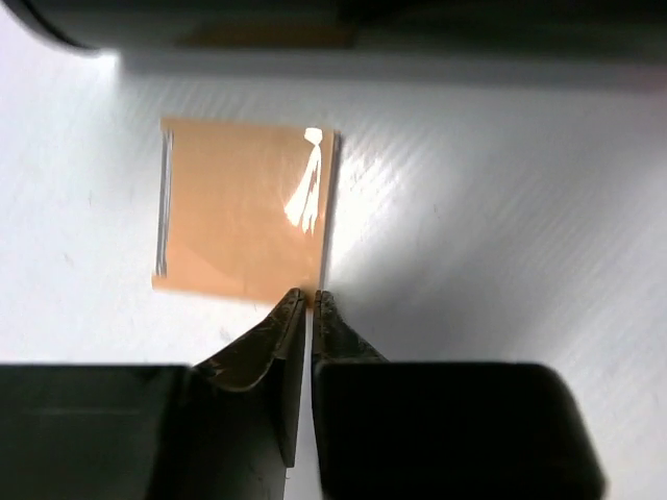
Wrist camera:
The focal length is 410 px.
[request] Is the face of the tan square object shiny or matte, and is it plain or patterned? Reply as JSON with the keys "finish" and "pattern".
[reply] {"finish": "shiny", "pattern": "plain"}
[request] closer to camera: point x=177, y=327 or point x=652, y=155?
[reply] Point x=652, y=155
[request] How far back from the lens is point x=479, y=108? A rough figure will do.
[reply] 0.14 meters
[request] depth check: point x=300, y=303 beyond the flat tan packet at x=245, y=208? Return a boolean.
[reply] False
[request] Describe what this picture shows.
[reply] A flat, tan, square packet-like object lies on a pale surface just beyond the tips of a black gripper, with a dark object along the top of the view.
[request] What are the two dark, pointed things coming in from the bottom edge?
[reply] The gripper's jaws
